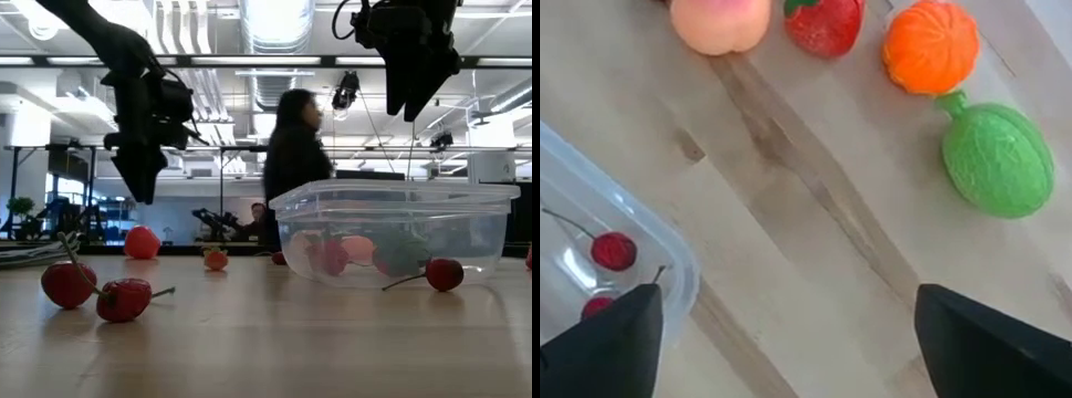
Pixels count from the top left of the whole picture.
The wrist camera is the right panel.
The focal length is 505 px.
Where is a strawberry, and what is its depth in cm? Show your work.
Pixel: (823, 11)
Edge pixels: (784, 9), (862, 9)
Apparent span = 862 − 784 = 78 px
True span ≈ 4.1 cm
Distance from the camera = focal length × true span ÷ apparent span = 505 × 4.1 ÷ 78 = 26.5 cm
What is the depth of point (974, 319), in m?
0.09
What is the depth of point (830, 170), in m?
0.30
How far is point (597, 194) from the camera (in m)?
0.28
